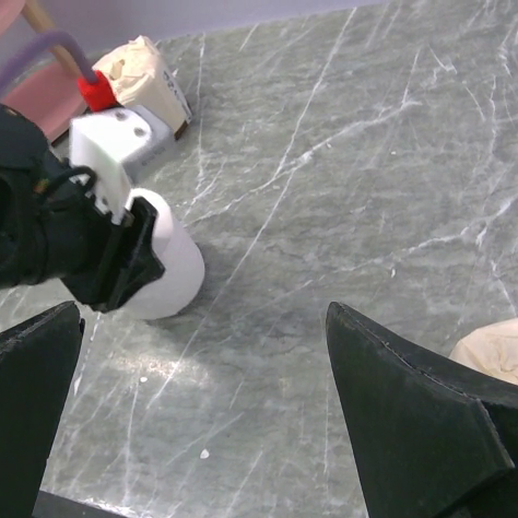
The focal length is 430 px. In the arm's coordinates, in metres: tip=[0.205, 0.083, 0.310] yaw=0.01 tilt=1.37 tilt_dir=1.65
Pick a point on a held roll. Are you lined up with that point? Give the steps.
Held roll: at (171, 257)
Going straight down, the gripper lands at: (323, 422)
Error right in the picture ~ -0.120 m
Error up in the picture ~ 0.147 m
Picture right, in the arm's axes = (cos(yaw), sin(yaw)) = (cos(0.01), sin(0.01)) = (1.000, 0.010)
Picture up, in the arm's axes = (-sin(yaw), cos(yaw)) = (-0.010, 1.000)
Move = error right * picture right + error up * picture up = -0.120 * (1.000, 0.010) + 0.147 * (-0.010, 1.000) = (-0.121, 0.146) m
Goal = tip + move = (0.205, 0.083) + (-0.121, 0.146) = (0.084, 0.229) m
Length of the move = sqrt((-0.121)**2 + 0.146**2) = 0.190 m
Lined up (within 0.02 m)? 0.190 >= 0.02, so no
